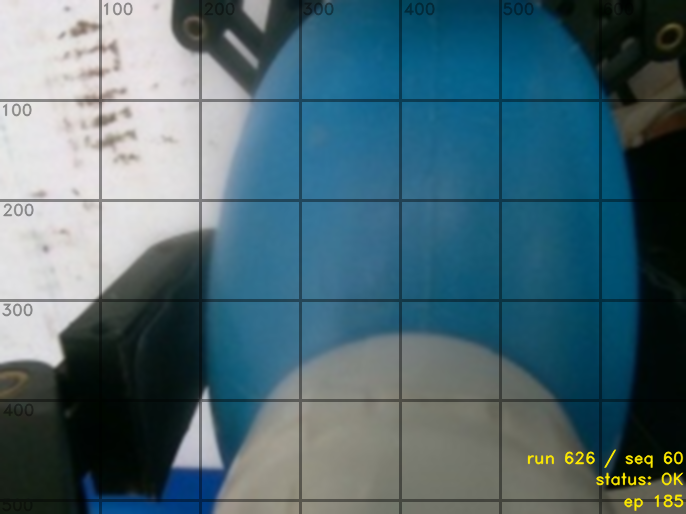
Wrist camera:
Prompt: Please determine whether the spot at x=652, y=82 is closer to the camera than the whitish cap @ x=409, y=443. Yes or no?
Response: No.

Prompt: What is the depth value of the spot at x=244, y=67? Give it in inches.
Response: Estimated at 4.6 in.

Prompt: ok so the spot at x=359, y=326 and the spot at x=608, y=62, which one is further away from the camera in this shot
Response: The spot at x=608, y=62.

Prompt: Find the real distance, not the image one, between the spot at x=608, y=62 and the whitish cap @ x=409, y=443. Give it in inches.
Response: About 3.0 in apart.

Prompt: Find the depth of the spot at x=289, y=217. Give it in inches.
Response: 2.9 in from the camera.

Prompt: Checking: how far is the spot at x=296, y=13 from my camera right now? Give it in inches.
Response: Depth: 3.3 in.

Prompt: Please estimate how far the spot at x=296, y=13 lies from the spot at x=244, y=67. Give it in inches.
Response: Somewhere around 1.4 in.

